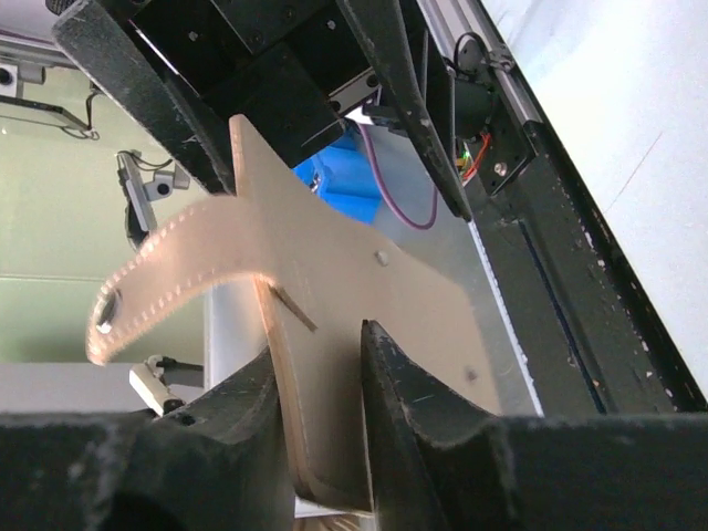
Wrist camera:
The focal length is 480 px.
The real-world distance between the point at x=560, y=401 and the point at x=703, y=354 is approximately 12.9 centimeters.
The point at x=95, y=65 is at a depth of 15.4 centimeters.
The point at x=97, y=281 is at a depth of 165.5 centimeters.
